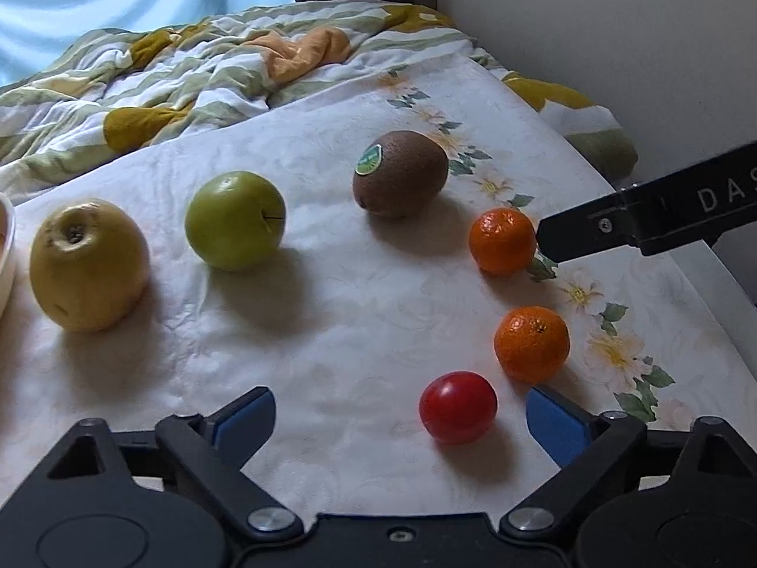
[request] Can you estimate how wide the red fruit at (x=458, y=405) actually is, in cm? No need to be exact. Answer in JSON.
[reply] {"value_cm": 3}
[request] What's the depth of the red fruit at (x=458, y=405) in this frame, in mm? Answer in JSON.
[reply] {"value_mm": 168}
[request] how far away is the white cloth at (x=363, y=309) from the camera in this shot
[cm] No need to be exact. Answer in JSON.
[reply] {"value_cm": 22}
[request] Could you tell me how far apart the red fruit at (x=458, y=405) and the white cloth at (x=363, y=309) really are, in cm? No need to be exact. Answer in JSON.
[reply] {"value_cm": 7}
